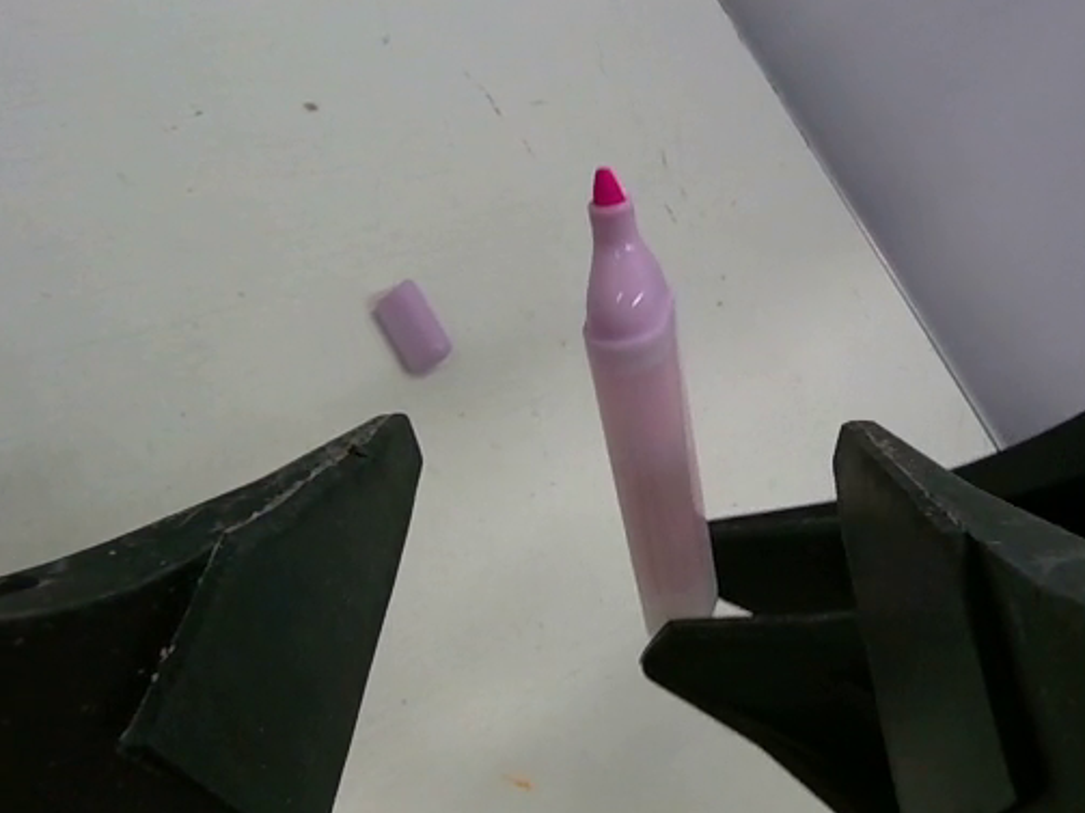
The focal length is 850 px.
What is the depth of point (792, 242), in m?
0.622
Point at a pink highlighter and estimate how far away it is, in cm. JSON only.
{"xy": [633, 335], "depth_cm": 14.1}
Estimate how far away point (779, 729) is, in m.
0.167
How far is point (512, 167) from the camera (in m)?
0.501
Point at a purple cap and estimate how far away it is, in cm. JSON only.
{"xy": [406, 322], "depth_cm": 40.2}
